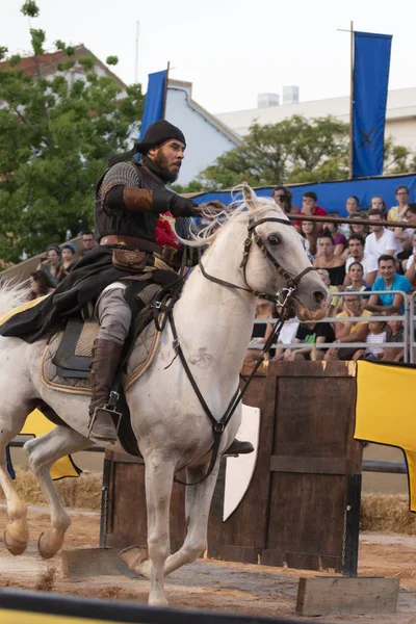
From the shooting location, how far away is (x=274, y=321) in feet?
40.3

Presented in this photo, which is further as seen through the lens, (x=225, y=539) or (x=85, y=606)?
(x=225, y=539)

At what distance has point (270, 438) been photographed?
27.9ft

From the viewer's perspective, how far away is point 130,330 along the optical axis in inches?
272

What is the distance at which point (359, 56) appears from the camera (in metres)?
16.8

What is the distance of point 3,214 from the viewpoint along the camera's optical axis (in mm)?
30734

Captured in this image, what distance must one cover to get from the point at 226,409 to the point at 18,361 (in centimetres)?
191

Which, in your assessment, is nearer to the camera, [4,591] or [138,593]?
[4,591]

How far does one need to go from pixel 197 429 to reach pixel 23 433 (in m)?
4.18

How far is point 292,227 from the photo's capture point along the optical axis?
6.45m

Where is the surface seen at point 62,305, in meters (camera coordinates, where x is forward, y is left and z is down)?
(7.30, 1.01, -0.05)

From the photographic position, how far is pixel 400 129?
64.3 m

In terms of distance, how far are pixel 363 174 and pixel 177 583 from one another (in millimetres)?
10043

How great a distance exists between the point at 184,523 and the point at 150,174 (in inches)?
132

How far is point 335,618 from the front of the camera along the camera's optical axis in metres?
6.98

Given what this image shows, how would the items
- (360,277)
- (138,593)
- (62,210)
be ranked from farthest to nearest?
(62,210) > (360,277) > (138,593)

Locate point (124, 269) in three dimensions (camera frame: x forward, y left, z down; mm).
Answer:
(7215, 576, -290)

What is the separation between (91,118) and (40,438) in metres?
26.6

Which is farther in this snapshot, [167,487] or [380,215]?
[380,215]

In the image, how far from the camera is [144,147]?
291 inches

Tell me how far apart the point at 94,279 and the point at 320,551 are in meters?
2.74

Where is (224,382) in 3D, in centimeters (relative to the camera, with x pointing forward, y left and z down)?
(656, -10, 44)

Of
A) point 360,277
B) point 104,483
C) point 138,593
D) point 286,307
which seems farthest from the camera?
point 360,277
